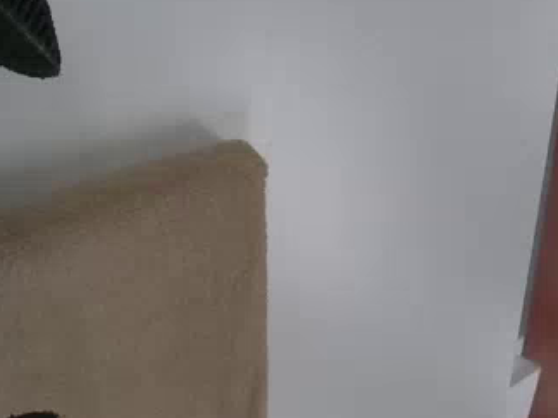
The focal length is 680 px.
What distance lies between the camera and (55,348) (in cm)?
30.5

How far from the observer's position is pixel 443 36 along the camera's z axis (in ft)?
1.48

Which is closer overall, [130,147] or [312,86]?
[130,147]

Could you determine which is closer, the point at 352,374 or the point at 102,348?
the point at 102,348

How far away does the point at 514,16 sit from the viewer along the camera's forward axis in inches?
19.46

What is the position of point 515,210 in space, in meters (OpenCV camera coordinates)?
(0.214, 0.002, 0.598)

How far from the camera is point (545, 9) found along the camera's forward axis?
1.697 ft

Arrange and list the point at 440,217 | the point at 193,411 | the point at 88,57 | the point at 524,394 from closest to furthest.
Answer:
the point at 88,57
the point at 193,411
the point at 440,217
the point at 524,394

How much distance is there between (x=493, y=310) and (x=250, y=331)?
345mm

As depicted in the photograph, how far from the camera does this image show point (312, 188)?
420mm

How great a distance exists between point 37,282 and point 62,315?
22 mm

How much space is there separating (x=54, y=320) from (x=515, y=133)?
0.40 metres

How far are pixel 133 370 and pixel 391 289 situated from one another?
236 mm

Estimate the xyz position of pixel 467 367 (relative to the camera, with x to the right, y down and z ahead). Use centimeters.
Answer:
(18.5, 15.6, 64.5)

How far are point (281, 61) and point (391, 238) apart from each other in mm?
176

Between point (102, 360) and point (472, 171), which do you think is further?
point (472, 171)

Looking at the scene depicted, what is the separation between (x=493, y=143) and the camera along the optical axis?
0.54 meters

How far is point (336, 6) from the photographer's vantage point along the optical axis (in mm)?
383

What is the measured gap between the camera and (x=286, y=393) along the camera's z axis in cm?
47.3

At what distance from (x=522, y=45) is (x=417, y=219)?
0.16m

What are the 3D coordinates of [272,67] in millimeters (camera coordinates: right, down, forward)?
(-3, -76, 369)

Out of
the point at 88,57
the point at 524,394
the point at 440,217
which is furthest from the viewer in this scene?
the point at 524,394

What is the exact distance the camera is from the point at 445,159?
500 mm
